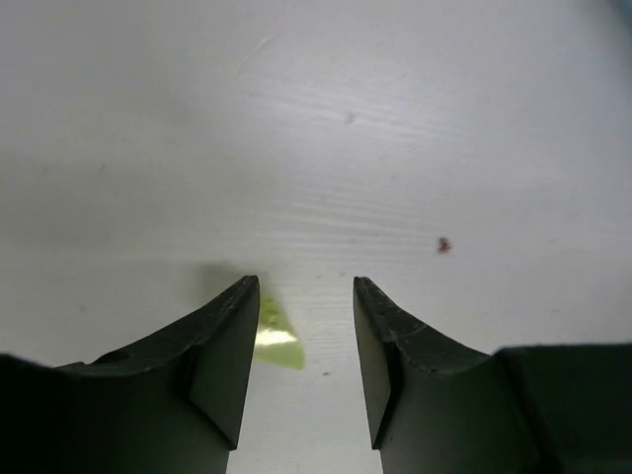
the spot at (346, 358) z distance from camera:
23.3 centimetres.
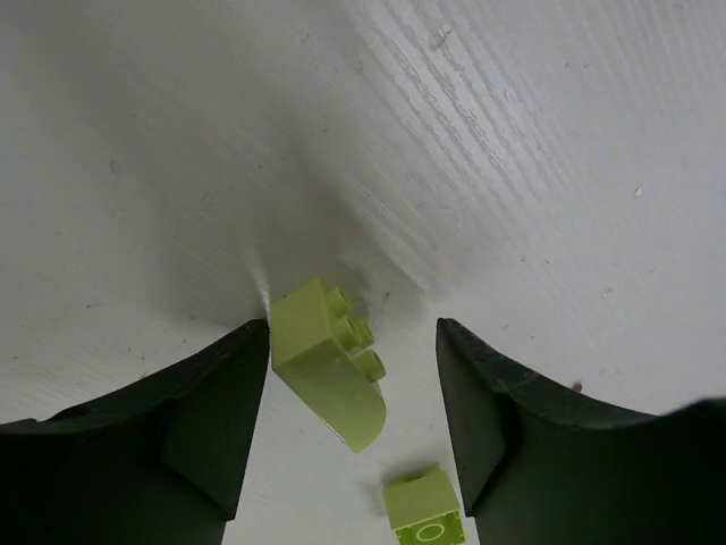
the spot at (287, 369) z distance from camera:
11.8 centimetres.
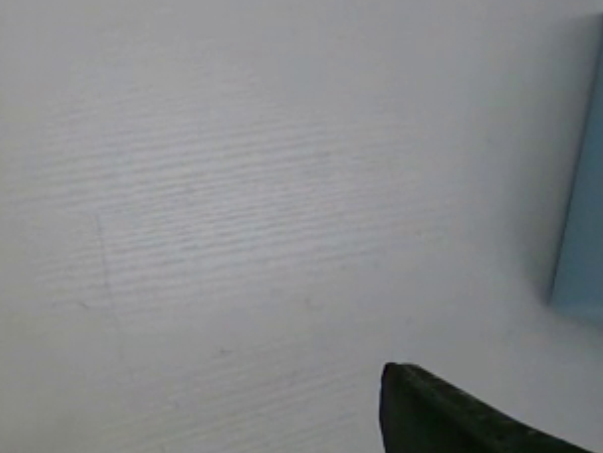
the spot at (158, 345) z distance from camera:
32.9 centimetres.
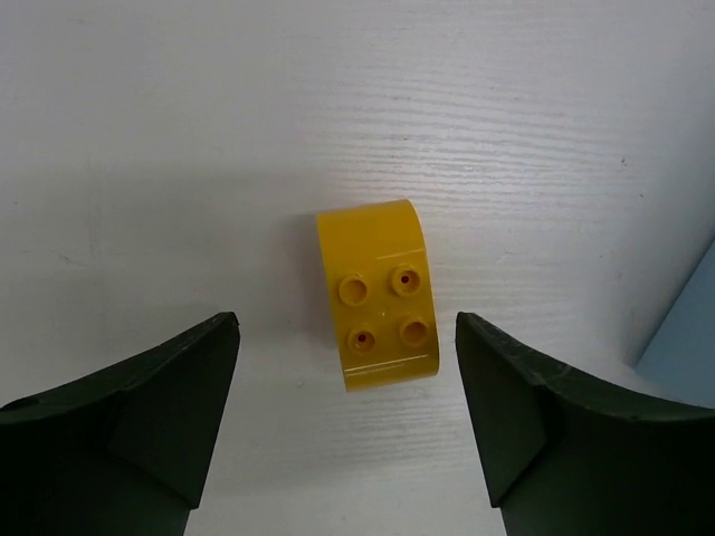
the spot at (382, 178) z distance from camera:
16.5 centimetres.
